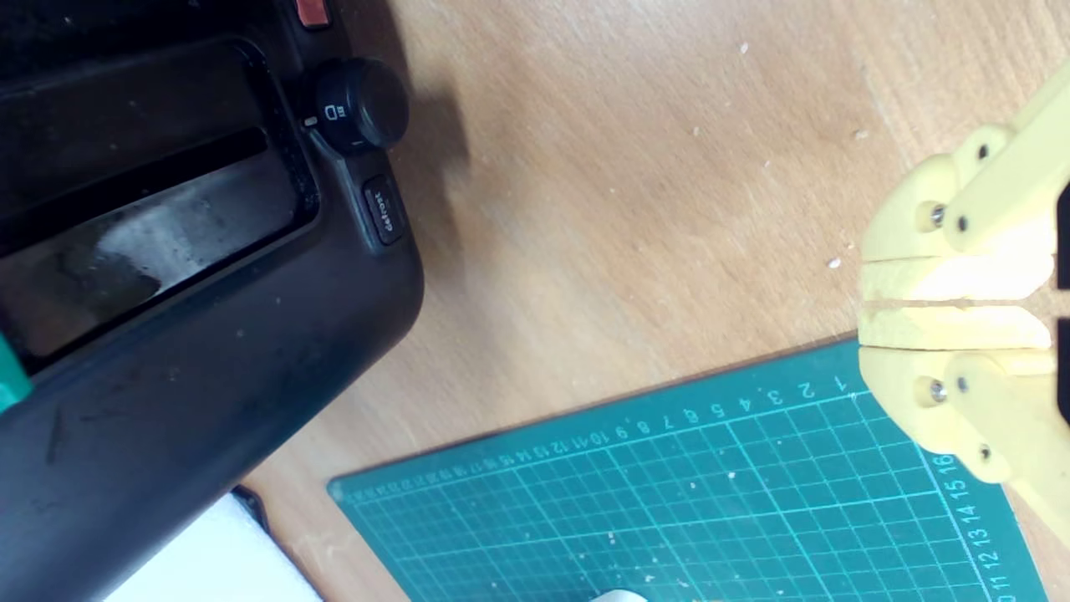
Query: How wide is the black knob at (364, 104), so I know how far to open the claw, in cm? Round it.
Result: The physical width of the black knob at (364, 104) comes out to 4 cm.
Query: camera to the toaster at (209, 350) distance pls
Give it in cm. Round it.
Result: In this image, the depth of the toaster at (209, 350) is roughly 19 cm.
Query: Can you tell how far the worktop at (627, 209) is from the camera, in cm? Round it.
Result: The estimated depth of the worktop at (627, 209) from the camera is 28 cm.
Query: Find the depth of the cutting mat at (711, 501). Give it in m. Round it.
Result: The estimated depth of the cutting mat at (711, 501) from the camera is 0.34 m.
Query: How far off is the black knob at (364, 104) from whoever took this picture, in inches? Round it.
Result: The z-distance from the camera to the black knob at (364, 104) is 9 in.
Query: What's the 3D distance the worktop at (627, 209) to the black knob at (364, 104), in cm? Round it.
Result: The black knob at (364, 104) lies at a distance from the worktop at (627, 209) of about 12 cm.
